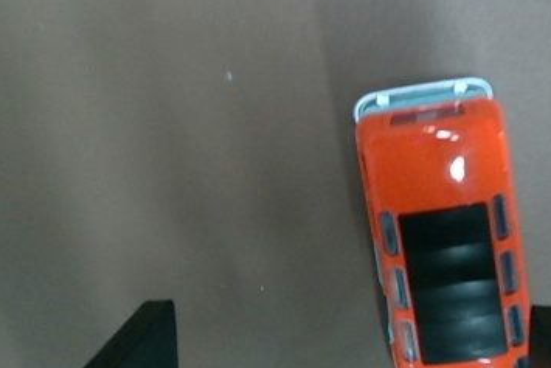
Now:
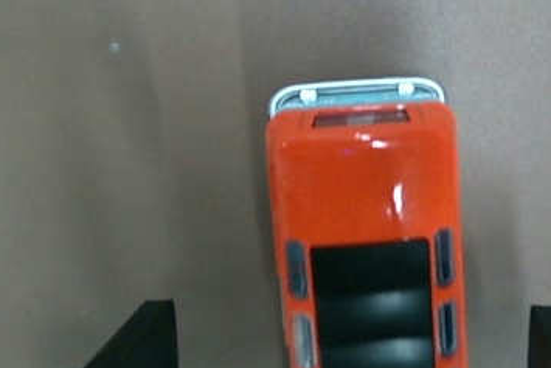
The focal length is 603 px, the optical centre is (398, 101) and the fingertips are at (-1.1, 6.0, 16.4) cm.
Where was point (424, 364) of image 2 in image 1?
[492, 300]
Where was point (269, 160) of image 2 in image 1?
[360, 152]
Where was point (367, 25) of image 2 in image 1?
[424, 39]
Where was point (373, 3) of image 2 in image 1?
[427, 21]
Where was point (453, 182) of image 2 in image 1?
[503, 159]
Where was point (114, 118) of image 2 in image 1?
[232, 132]
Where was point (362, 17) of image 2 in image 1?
[420, 33]
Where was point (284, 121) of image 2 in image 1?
[369, 123]
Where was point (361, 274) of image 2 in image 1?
[437, 233]
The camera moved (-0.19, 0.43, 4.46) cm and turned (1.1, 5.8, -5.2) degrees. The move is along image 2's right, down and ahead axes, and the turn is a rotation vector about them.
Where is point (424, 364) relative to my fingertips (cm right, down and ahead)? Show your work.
In image 1: (492, 300)
Lens distortion: small
Corrected for the turn = (492, 300) rotated by (-1.1, -5.8, 5.2) degrees = (412, 316)
Shift in y = 316 − 364 = -48 px
Pixels from centre = 316 − 101 = 215 px
Depth = (focal length × move down − pixels from centre × move ahead) ÷ shift = (603 × 0.43 − 215 × 4.46) ÷ (-48) = (259.29 − 958.9) ÷ (-48) = -699.61 ÷ (-48) = 14.6 cm
Right of the camera = (x − centre x) × depth ÷ focal length = (424 − 398) × 14.6 ÷ 603 = 0.6 cm
Down from the camera = (y − centre y) × depth ÷ focal length = (364 − 101) × 14.6 ÷ 603 = 6.4 cm
From the fingertips = (right, down, depth) − fingertips = (0.6, 6.4, 14.6) − (-1.1, 6.0, 16.4) = (1.7, 0.4, -1.8) cm
Would the fingertips close on that exact spot? yes
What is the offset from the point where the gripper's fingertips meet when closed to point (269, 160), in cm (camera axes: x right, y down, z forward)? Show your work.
In image 1: (360, 152)
Lens distortion: small
Corrected for the turn = (360, 152) rotated by (-1.1, -5.8, 5.2) degrees = (293, 158)
Shift in x = 293 − 269 = 24 px
Pixels from centre = 293 − 398 = -105 px
Depth = (focal length × move right − pixels from centre × move ahead) ÷ shift = (603 × (-0.19) − (-105) × 4.46) ÷ 24 = (-114.57 − (-468.3)) ÷ 24 = 353.73 ÷ 24 = 14.7 cm
Right of the camera = (x − centre x) × depth ÷ focal length = (269 − 398) × 14.7 ÷ 603 = -3.1 cm
Down from the camera = (y − centre y) × depth ÷ focal length = (160 − 101) × 14.7 ÷ 603 = 1.4 cm
From the fingertips = (right, down, depth) − fingertips = (-3.1, 1.4, 14.7) − (-1.1, 6.0, 16.4) = (-2.0, -4.6, -1.7) cm
Would the fingertips close on that exact spot? no
